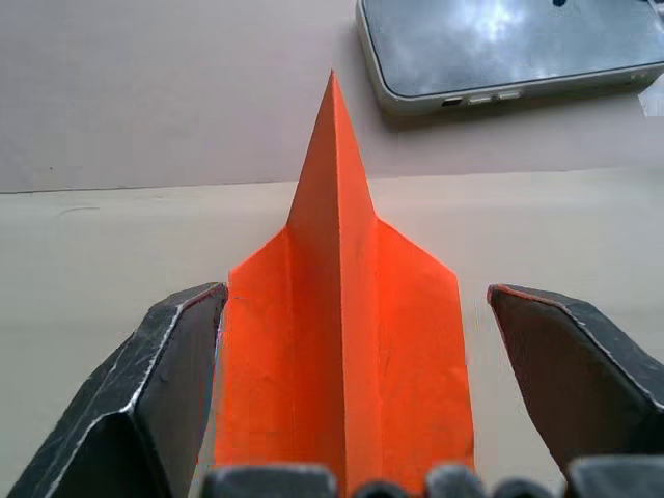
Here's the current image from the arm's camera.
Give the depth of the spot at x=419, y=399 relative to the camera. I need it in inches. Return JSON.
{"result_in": 5.1}
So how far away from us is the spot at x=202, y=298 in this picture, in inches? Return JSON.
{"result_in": 3.5}
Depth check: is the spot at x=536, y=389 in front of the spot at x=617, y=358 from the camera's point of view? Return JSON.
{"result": false}
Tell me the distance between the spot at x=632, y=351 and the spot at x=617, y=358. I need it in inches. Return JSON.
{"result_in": 0.2}
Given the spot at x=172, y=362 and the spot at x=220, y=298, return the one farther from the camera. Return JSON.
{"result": "spot at x=220, y=298"}
